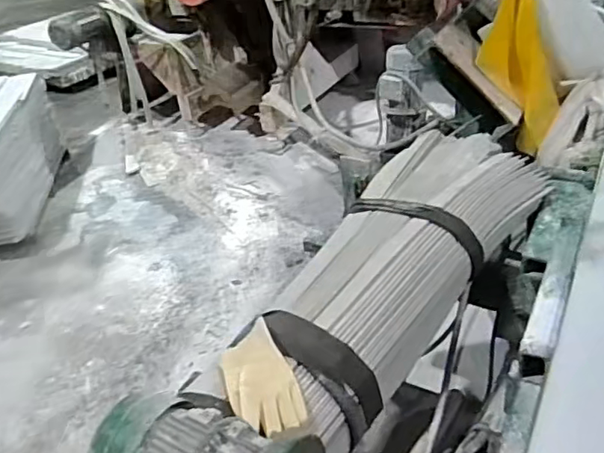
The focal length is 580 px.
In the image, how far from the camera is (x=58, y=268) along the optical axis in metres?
2.38

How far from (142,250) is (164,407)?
178.9 cm

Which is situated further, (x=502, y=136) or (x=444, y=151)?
(x=502, y=136)

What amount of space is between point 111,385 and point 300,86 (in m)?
1.65

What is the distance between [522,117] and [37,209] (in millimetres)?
2112

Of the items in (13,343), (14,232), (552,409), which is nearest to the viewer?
(552,409)

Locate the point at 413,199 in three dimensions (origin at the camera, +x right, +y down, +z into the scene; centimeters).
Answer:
(24.0, -6.1, 124.2)

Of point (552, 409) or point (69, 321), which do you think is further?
point (69, 321)

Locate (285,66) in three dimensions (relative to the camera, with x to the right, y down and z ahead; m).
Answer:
(-0.081, -0.809, 2.855)

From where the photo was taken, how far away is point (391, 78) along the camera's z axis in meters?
2.27

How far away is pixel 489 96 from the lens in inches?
55.79

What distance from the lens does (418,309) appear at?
42.31 inches

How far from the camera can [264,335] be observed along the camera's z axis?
3.272ft

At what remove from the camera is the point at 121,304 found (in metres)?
2.17

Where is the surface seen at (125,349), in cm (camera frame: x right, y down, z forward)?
(-59.9, 41.4, 198.6)

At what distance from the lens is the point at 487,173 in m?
1.29

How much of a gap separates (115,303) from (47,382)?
1.247 ft

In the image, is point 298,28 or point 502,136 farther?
point 298,28

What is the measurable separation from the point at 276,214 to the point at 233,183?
385 millimetres

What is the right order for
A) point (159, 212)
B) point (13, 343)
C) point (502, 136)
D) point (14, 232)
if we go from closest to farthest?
point (502, 136) < point (13, 343) < point (14, 232) < point (159, 212)

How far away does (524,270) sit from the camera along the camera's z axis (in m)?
1.17

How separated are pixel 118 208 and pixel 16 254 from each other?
18.81 inches

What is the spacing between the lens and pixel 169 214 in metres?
2.62
